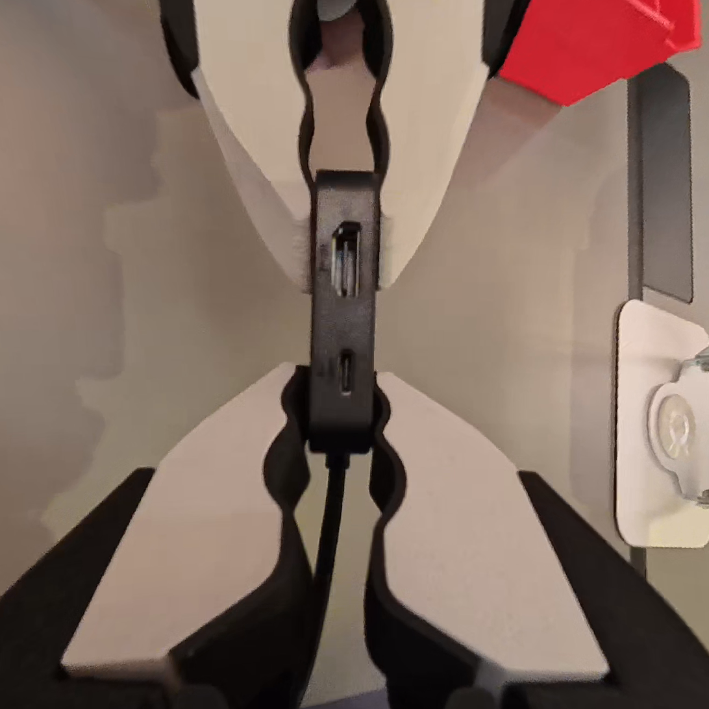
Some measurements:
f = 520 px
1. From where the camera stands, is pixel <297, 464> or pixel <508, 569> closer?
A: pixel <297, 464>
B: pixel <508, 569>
B
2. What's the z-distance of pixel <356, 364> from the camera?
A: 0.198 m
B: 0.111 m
B
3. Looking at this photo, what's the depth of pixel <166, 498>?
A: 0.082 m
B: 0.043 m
A
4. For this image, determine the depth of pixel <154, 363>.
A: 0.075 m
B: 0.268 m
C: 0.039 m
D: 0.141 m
B
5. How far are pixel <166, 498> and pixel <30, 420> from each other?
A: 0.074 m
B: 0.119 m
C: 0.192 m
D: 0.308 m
C
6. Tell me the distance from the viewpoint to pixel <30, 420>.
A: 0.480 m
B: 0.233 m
B
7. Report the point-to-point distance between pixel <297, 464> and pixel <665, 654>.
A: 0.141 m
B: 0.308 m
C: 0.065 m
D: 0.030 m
C
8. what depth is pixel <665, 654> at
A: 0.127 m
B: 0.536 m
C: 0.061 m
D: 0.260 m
C
